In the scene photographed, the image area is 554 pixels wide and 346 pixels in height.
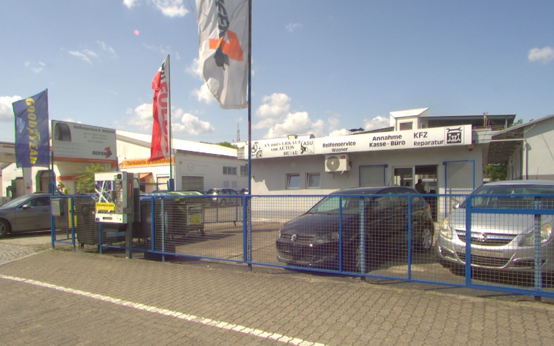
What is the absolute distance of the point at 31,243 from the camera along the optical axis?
10.1 meters

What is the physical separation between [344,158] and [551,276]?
9946 millimetres

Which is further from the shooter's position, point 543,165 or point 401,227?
point 543,165

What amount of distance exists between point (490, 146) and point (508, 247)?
9.31m

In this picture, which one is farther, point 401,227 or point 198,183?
point 198,183

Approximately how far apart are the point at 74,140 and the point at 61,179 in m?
32.8

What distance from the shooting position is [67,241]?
10675 mm

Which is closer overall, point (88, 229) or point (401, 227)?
point (401, 227)

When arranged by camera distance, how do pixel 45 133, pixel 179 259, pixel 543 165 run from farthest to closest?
pixel 543 165, pixel 45 133, pixel 179 259

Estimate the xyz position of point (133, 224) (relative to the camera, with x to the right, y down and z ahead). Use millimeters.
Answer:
(-3064, 1064, 7685)

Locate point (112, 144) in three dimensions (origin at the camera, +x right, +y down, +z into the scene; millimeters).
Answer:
(-4896, -811, 10857)

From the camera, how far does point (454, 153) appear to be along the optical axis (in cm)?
1328

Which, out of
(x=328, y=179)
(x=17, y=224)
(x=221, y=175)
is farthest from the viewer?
(x=221, y=175)

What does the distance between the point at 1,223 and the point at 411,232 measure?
499 inches

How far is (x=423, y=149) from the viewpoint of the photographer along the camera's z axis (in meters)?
13.8

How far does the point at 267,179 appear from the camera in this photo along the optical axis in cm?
1698

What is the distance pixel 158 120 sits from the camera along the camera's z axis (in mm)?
12371

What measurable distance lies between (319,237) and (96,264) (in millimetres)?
4335

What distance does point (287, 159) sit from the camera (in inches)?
649

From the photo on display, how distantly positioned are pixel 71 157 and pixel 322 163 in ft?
31.2

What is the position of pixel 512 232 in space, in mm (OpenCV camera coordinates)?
(3244, 791, 5180)

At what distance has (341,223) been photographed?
17.8 ft

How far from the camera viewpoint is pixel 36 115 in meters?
16.7
